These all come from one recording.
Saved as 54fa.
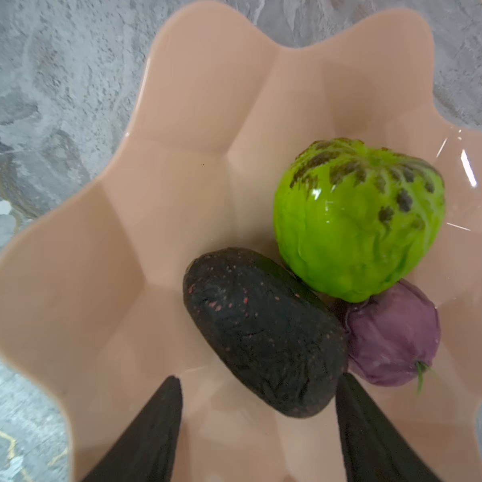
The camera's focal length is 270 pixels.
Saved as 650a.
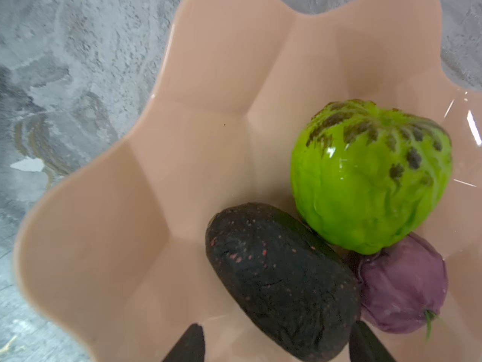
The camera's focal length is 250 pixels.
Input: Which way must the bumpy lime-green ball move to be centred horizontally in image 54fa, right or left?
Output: left
